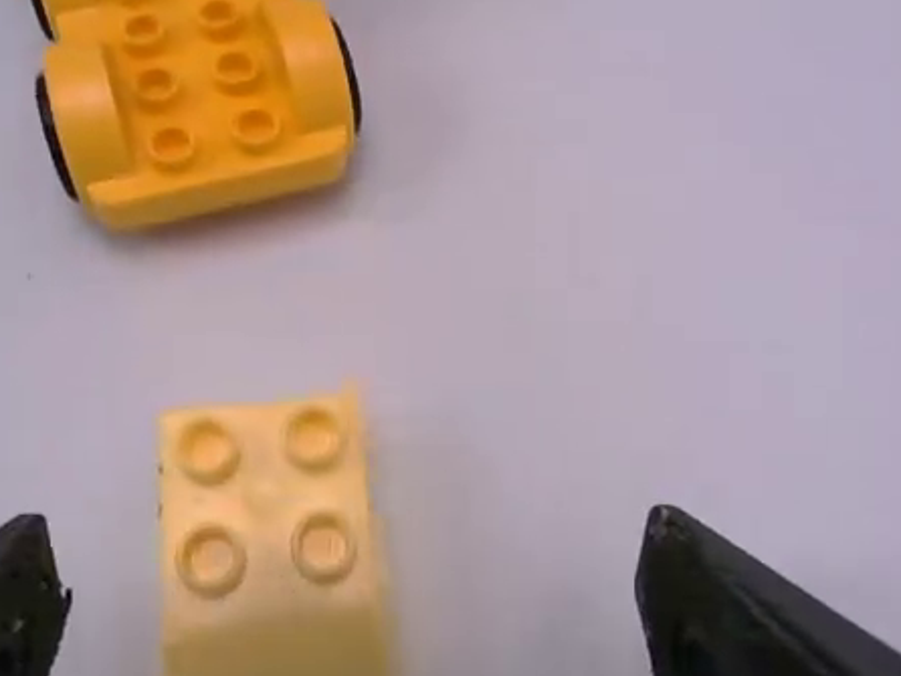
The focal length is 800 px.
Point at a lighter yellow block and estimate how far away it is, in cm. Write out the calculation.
Pixel: (275, 620)
Edge pixels: (162, 581), (383, 561)
Size in the image = √((383 - 162)² + (581 - 561)²) = 222 px
Physical size ≈ 3.1 cm
Depth = focal length × physical size / size in the image = 800 × 3.1 / 222 = 11.2 cm
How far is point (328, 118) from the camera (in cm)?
15.4
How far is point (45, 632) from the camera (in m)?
0.094
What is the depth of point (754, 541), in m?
0.136
